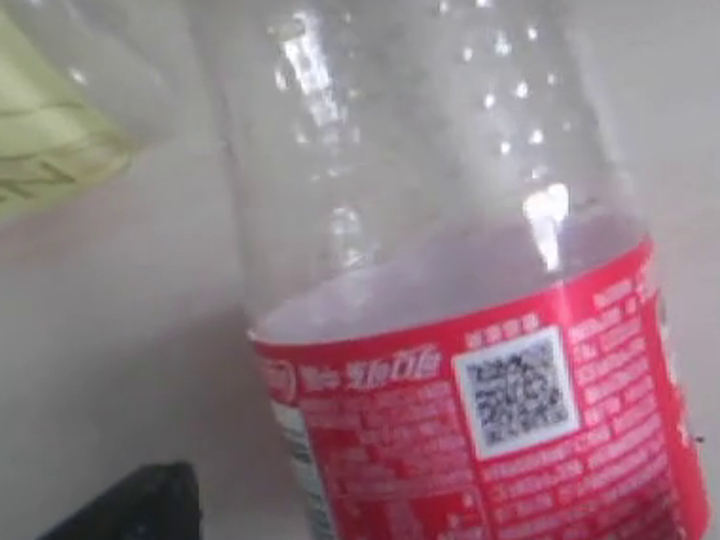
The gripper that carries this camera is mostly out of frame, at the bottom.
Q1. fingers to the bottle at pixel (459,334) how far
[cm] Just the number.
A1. 2.7

